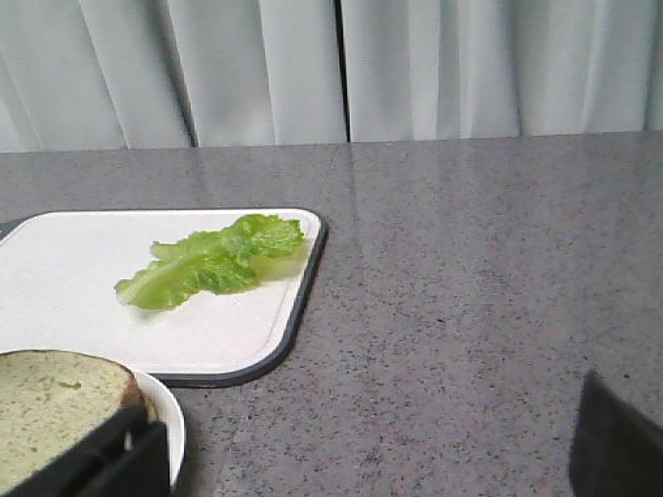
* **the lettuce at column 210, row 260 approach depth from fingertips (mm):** 393
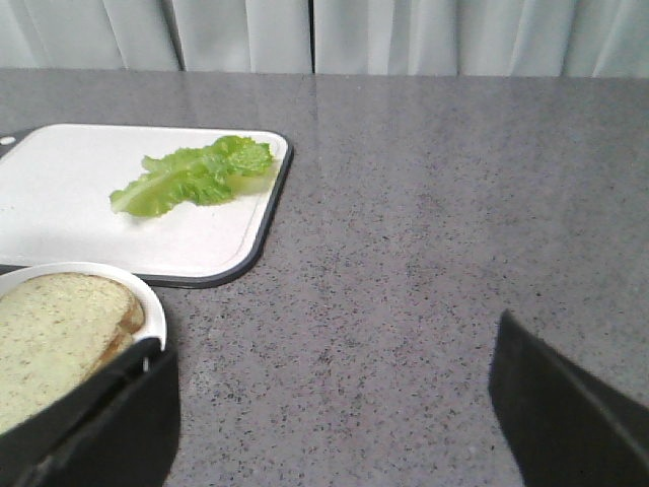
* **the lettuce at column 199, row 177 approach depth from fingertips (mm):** 365
